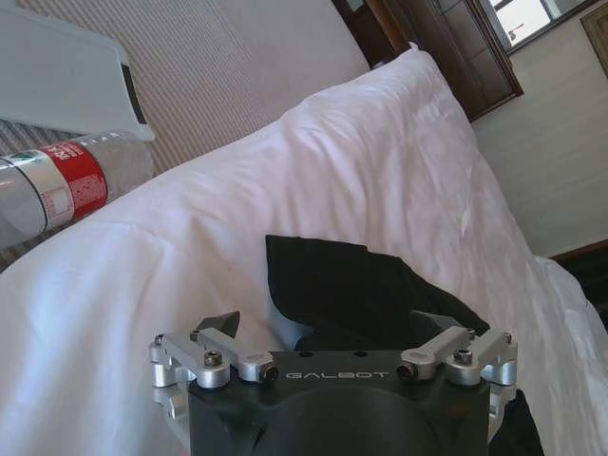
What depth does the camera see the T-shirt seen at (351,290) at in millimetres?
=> Maybe 316 millimetres.
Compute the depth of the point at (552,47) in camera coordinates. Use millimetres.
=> Approximately 2790 millimetres.
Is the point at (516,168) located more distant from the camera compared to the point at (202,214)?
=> Yes
